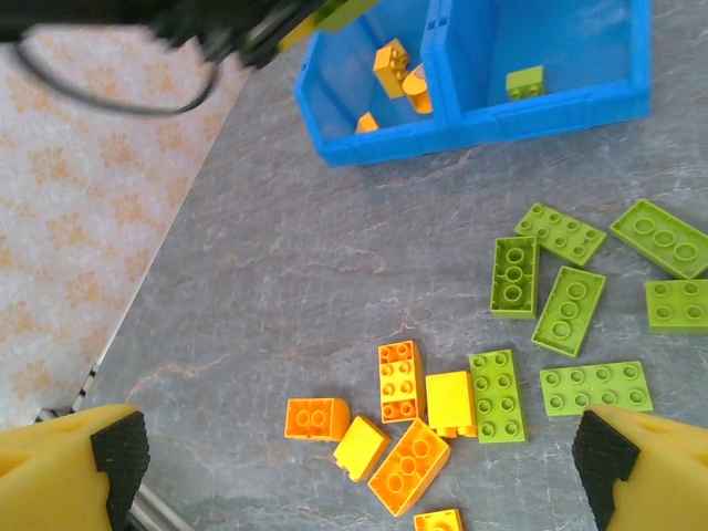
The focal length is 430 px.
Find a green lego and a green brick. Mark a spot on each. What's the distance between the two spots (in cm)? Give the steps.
Green lego: pixel (495, 393), depth: about 31.1 cm
Green brick: pixel (669, 242), depth: about 30.2 cm
Difference across the image: about 16.2 cm
Depth difference = 31.1 - 30.2 = 0.9 cm
Distance = sqrt(difference across the image^2 + depth difference^2) = sqrt(16.2^2 + 0.9^2) = 16.2 cm
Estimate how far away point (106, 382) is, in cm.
58.7
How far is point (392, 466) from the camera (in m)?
0.327
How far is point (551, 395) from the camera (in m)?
0.298
